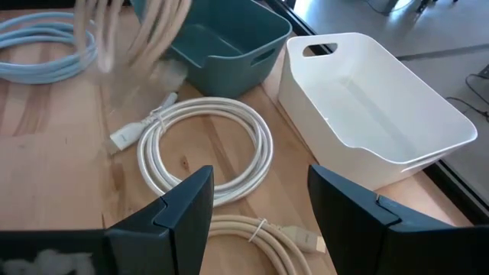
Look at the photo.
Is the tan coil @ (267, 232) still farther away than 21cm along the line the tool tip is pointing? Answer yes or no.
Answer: no
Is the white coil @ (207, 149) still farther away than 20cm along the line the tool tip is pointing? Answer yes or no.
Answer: no
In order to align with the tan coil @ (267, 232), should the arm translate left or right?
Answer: Right.
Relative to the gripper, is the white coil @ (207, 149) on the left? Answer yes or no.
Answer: yes
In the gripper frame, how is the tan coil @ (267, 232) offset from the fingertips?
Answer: 1.1cm right, 10.4cm down, 8.5cm forward.
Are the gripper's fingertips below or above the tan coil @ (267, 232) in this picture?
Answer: Above.
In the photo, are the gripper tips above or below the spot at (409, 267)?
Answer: Above.
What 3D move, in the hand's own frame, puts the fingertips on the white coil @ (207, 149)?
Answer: 5.2cm left, 5.8cm down, 16.8cm forward.
